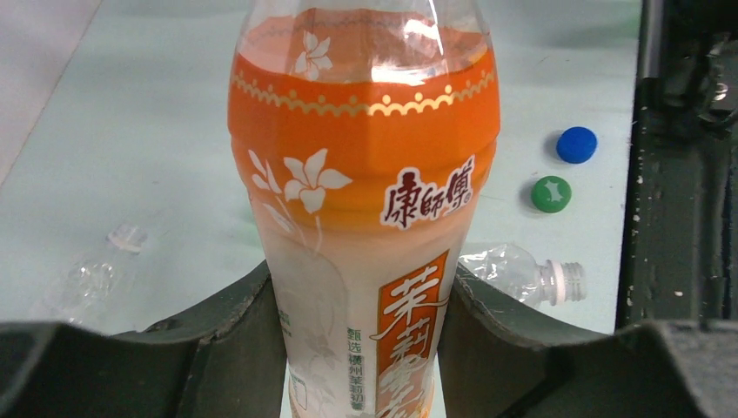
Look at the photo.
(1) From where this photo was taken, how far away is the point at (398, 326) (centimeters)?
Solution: That's 9.5cm.
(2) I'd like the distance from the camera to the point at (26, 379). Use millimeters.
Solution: Around 35mm.
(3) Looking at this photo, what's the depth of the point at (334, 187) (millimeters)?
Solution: 67mm.
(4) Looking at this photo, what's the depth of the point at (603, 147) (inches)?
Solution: The point at (603, 147) sits about 12.6in away.
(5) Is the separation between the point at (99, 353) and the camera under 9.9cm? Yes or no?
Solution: yes
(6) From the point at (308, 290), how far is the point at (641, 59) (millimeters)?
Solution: Estimated: 391mm.
